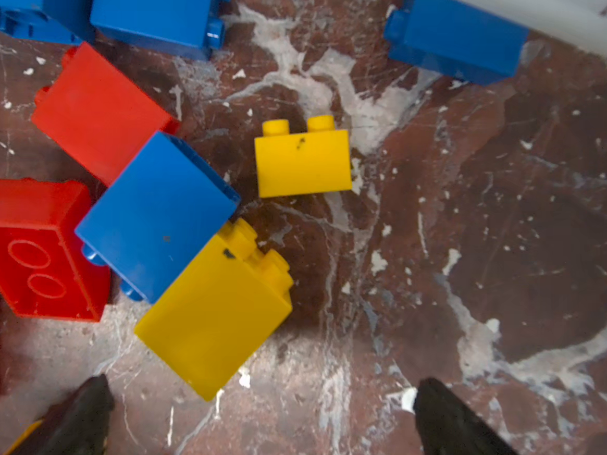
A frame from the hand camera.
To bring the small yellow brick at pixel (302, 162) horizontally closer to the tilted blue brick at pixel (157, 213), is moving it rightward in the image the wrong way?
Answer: Yes
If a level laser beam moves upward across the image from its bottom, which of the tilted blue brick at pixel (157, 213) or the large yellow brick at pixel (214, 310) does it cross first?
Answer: The large yellow brick
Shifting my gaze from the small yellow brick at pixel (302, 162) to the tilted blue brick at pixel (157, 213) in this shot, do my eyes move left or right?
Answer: Left
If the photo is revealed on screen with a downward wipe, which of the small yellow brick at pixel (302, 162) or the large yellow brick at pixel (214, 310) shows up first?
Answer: The small yellow brick
